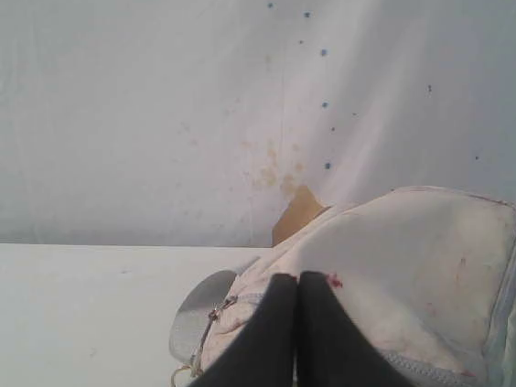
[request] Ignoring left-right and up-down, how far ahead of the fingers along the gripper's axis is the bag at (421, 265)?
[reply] About 24.1 cm
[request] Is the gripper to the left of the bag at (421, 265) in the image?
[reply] Yes
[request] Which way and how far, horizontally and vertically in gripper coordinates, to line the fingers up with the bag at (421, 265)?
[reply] Right 11.1 cm; down 13.6 cm
